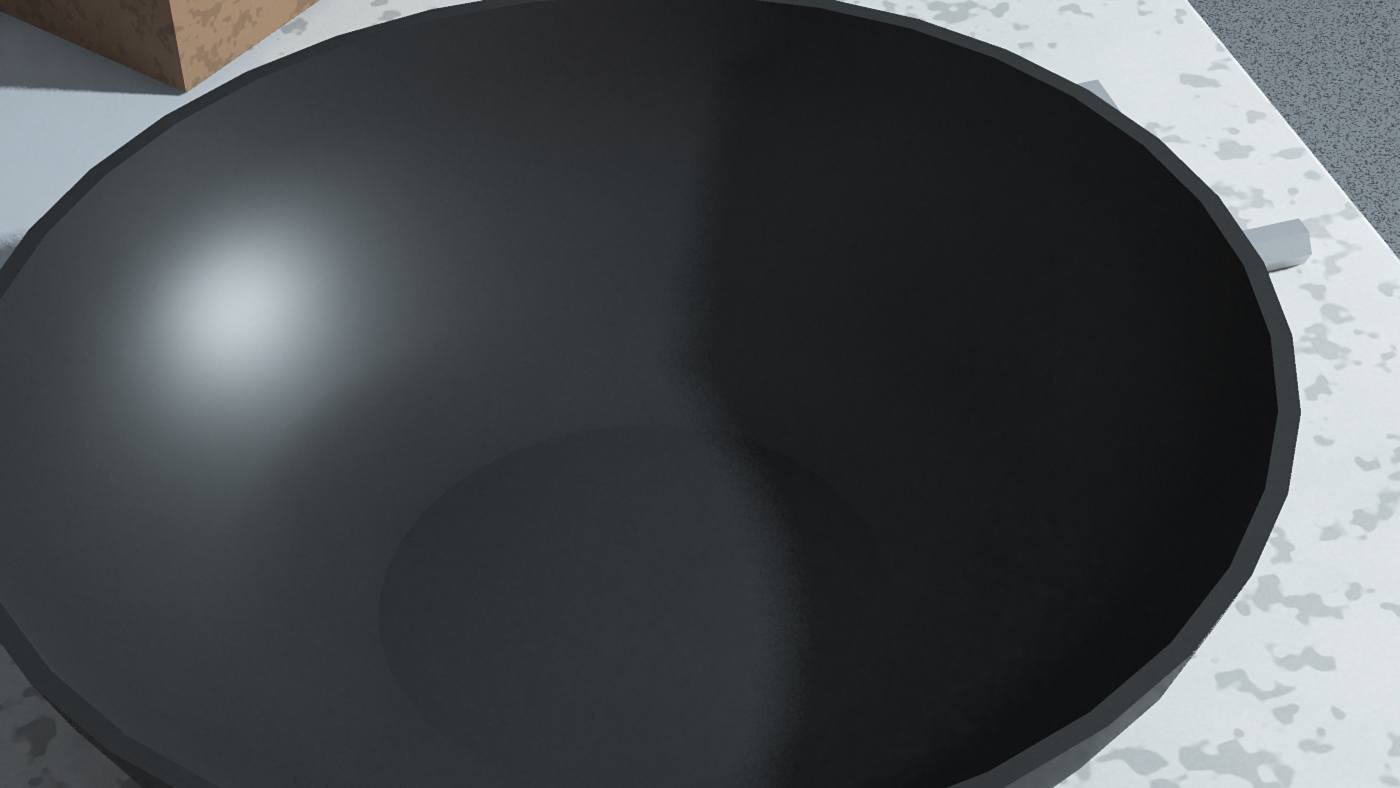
### Seen from the camera, which is farther off, the spot at pixel column 1277, row 61 or the spot at pixel column 4, row 252?
1) the spot at pixel column 4, row 252
2) the spot at pixel column 1277, row 61
2

### Find the depth of the bowl at column 632, row 412.
1) 45 cm
2) 98 cm
3) 214 cm
4) 21 cm
1

### Find the real distance, not the image one, between the spot at pixel column 4, row 252 and the bowl at column 632, row 412.
1) 4 cm
2) 6 cm
3) 12 cm
4) 8 cm
3

### What distance separates the spot at pixel column 343, row 93 from the camera?
1) 45 cm
2) 74 cm
3) 121 cm
1

### How far is the spot at pixel column 1319, row 159 from where the picture was taken?
1) 205 cm
2) 103 cm
3) 52 cm
4) 405 cm
1

